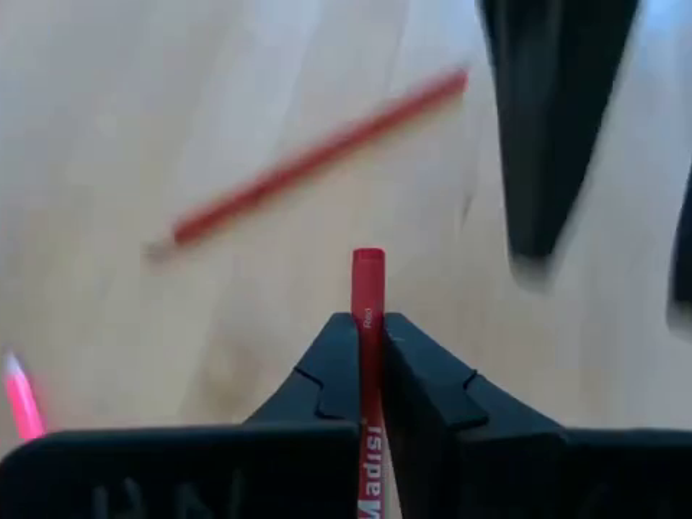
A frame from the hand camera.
Who is nearer to the camera, the surface at column 85, row 234 or the pink stick at pixel column 22, row 404? Use a full sentence. -> In this photo, of the surface at column 85, row 234 and the pink stick at pixel column 22, row 404, the one closer to the camera is the pink stick at pixel column 22, row 404.
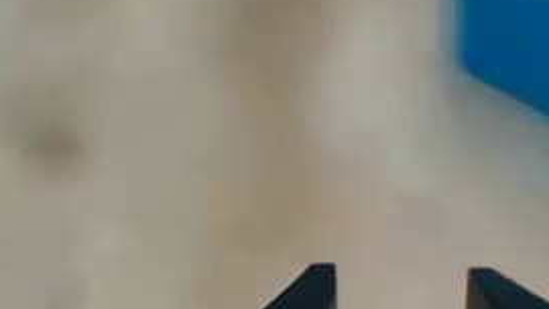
Who is nearer to the camera, the surface at column 318, row 112 or the surface at column 236, row 9? Use a full sentence. -> In this photo, of the surface at column 318, row 112 and the surface at column 236, row 9, the one closer to the camera is the surface at column 318, row 112.
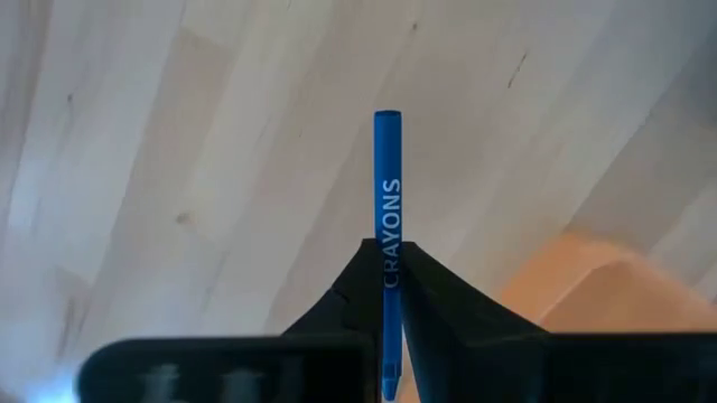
Who is nearer to the camera, the surface at column 211, row 312 or the blue crayon at pixel column 385, row 224? Use a full sentence. -> In this photo, of the surface at column 211, row 312 and the blue crayon at pixel column 385, row 224, the one closer to the camera is the blue crayon at pixel column 385, row 224.
